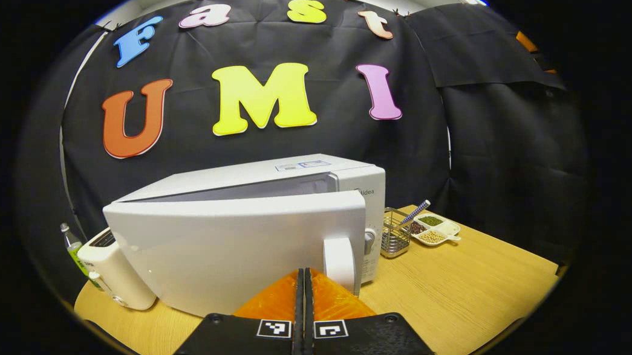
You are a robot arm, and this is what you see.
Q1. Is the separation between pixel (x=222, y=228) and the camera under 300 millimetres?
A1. yes

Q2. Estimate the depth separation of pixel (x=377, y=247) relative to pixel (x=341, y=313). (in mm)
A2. 201 millimetres

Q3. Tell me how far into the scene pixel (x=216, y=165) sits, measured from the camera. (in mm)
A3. 547 millimetres

